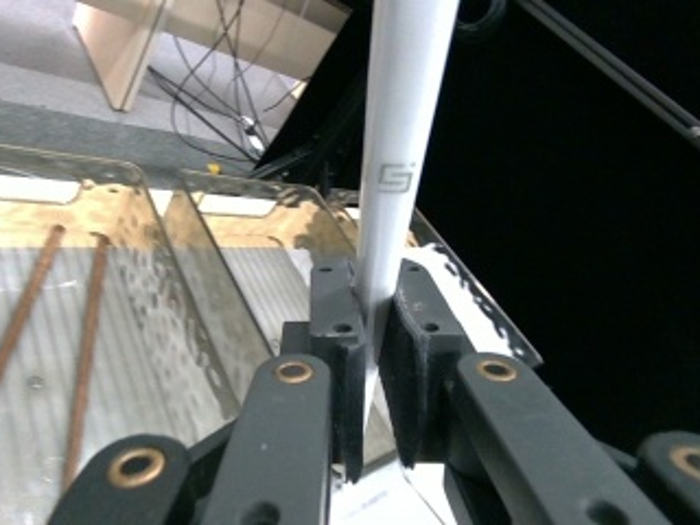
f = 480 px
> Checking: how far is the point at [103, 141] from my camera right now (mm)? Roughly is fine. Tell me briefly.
Looks like 1511 mm.
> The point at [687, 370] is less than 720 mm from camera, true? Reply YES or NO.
NO.
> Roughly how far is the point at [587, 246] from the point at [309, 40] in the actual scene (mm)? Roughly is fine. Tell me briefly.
Best guess: 1259 mm.
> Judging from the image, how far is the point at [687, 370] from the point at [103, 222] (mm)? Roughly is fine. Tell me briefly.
The distance is about 1200 mm.
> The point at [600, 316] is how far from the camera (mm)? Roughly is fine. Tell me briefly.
Depth: 1172 mm.
